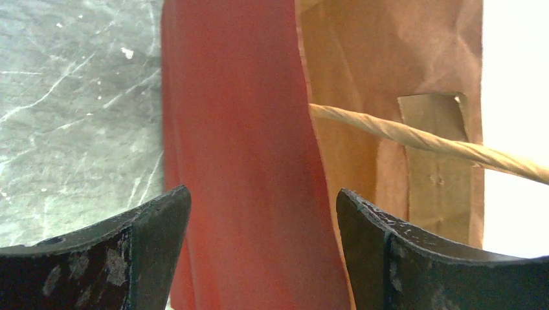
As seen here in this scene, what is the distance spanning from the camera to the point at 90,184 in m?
0.29

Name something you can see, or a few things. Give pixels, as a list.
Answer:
- red wall (239,148)
- twisted paper handle (421,143)

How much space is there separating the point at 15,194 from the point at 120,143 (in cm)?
9.8

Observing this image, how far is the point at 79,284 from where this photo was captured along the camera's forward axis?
6.2cm

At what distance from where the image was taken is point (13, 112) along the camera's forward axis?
247mm

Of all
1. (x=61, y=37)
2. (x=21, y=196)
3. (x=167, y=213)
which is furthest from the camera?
(x=61, y=37)

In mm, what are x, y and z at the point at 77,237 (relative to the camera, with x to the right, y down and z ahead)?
(-57, 23, 80)

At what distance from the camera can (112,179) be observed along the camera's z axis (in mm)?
301

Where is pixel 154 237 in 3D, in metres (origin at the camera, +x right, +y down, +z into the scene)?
(-0.043, 0.029, 0.100)

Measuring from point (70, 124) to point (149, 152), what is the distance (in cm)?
8.2

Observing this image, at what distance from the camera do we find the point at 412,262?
0.205 feet

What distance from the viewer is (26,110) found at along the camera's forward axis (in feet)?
0.83

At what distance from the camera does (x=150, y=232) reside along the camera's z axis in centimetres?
9.7

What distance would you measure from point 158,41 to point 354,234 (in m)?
0.34

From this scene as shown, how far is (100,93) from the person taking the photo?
0.967 feet

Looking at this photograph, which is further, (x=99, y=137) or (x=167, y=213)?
(x=99, y=137)

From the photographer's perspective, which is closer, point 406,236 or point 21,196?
point 406,236

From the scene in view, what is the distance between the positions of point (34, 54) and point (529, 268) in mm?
358
